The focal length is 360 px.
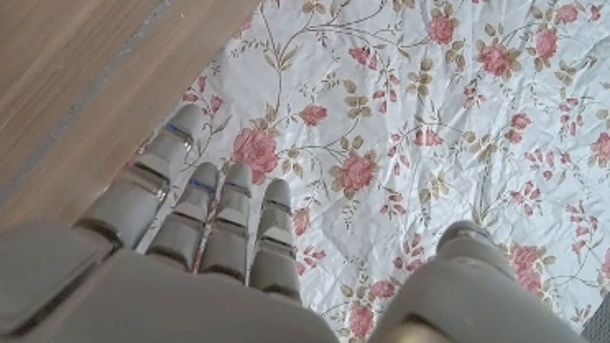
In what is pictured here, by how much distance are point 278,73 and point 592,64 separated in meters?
0.60

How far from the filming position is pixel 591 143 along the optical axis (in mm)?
764

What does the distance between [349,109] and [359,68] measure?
68 millimetres

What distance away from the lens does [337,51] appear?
25.27 inches

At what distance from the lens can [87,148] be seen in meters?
0.37

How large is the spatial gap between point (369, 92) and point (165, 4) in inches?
16.05

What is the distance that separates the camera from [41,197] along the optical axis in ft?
1.14

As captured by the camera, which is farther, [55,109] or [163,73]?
[163,73]

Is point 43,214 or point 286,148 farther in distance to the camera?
point 286,148

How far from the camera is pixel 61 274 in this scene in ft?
0.20

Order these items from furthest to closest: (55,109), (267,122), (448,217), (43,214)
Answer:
1. (448,217)
2. (267,122)
3. (43,214)
4. (55,109)

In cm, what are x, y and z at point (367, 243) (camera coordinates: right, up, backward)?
(10.3, -11.6, -64.3)

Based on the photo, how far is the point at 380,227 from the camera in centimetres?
64.9

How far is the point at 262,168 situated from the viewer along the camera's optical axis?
59.9cm

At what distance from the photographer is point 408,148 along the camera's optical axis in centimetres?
66.9

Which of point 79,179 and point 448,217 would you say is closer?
point 79,179

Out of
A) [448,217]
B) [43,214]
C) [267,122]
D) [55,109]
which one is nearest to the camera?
[55,109]

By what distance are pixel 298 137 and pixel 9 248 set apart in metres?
0.56

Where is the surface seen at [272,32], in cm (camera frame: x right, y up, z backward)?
(-5.8, 21.2, -61.2)

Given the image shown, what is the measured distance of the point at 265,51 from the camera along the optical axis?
1.993ft

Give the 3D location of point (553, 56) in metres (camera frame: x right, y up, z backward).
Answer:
(0.448, 0.193, -0.750)

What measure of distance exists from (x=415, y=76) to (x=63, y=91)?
1.858 ft

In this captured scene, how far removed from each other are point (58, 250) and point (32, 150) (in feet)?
0.89
